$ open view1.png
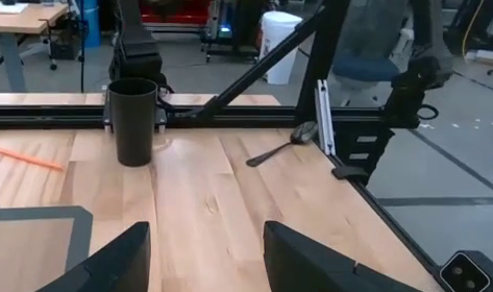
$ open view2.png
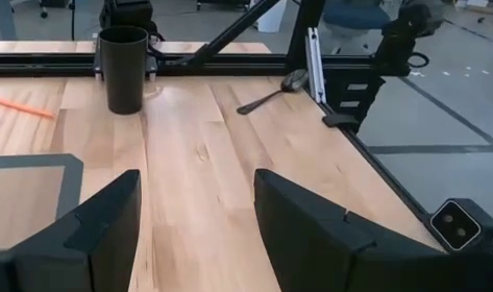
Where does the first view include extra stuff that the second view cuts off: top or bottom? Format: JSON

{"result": "top"}

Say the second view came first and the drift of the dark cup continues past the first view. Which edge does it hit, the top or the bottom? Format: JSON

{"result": "the bottom"}

